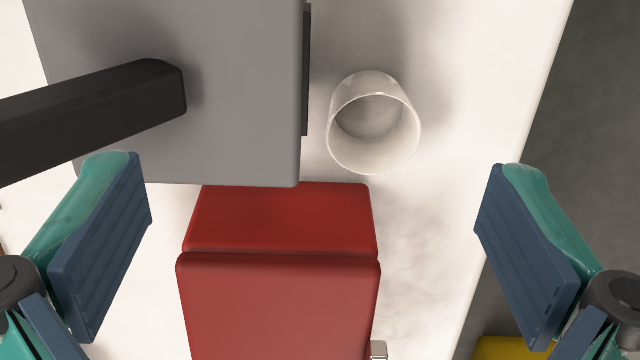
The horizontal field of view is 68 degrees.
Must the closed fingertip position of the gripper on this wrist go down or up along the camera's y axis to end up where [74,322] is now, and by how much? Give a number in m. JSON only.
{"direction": "down", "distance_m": 0.027}

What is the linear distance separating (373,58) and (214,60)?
0.613 ft

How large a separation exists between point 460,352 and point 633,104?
1124 mm

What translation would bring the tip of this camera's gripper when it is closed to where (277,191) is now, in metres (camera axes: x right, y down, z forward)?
(-0.038, 0.008, 0.299)

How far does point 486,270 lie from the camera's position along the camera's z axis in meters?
1.62

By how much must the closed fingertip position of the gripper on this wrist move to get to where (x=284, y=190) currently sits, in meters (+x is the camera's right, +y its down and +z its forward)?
(-0.032, 0.007, 0.301)

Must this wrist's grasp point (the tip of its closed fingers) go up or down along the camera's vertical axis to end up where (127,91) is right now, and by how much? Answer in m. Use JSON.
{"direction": "up", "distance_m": 0.042}

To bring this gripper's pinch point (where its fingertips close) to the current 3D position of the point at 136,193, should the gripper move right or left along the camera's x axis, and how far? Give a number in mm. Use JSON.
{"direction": "left", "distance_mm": 48}

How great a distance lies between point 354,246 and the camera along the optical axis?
38.0 centimetres

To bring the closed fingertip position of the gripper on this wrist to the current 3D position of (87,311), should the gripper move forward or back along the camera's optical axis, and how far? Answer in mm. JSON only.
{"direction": "back", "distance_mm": 35}

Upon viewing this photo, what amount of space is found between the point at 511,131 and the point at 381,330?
11.78 inches

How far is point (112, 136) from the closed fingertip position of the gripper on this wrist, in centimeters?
11.9

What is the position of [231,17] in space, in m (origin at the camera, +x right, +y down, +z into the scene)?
(-0.041, -0.076, 0.220)

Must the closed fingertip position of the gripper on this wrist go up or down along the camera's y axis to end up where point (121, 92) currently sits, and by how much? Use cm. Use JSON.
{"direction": "up", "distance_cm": 4.1}

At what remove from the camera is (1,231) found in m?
0.49

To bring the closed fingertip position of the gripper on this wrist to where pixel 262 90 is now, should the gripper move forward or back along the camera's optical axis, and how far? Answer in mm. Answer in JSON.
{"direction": "forward", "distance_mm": 105}

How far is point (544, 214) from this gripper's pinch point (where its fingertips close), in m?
0.06

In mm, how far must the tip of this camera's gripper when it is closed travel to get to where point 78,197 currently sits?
61

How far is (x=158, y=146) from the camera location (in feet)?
0.85

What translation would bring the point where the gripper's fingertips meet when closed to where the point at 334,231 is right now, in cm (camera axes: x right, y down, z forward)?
(1.3, 4.0, 25.7)
